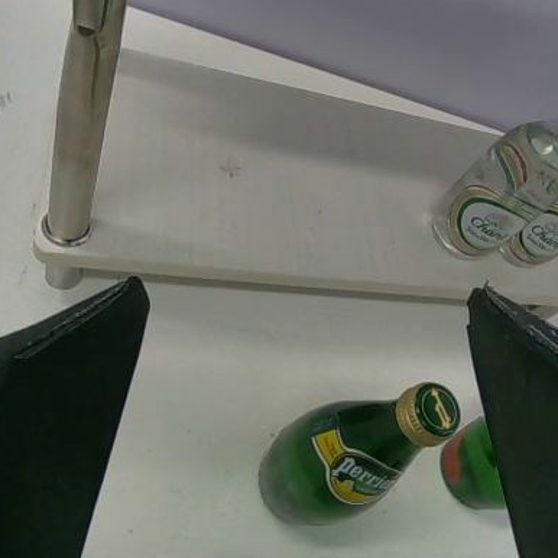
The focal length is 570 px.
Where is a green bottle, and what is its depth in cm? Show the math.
Pixel: (337, 458)
Opposite edges: (336, 403), (382, 495)
Size in pixels = √((382 - 336)² + (495 - 403)²) = 103 px
Actual size ≈ 5.4 cm
Depth = focal length × actual size / size in pixels = 570 × 5.4 / 103 = 29.9 cm
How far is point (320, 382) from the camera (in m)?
0.45
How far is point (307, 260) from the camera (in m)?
0.43
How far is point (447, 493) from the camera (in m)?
0.45
